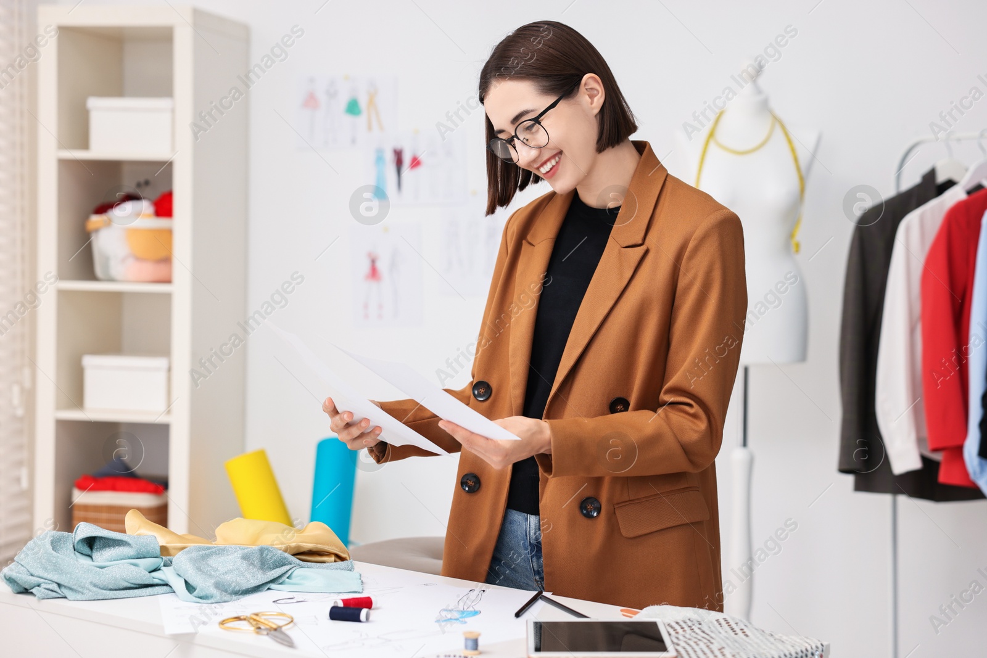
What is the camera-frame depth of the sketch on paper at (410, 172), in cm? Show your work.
Edge pixels: (366, 166), (466, 166)
True size across the view ≈ 34.8 cm
Apparent size = 466 - 366 = 100 px
Focal length ≈ 850 px
Distance from the camera = focal length * true size / apparent size = 850 * 34.8 / 100 = 295.8 cm
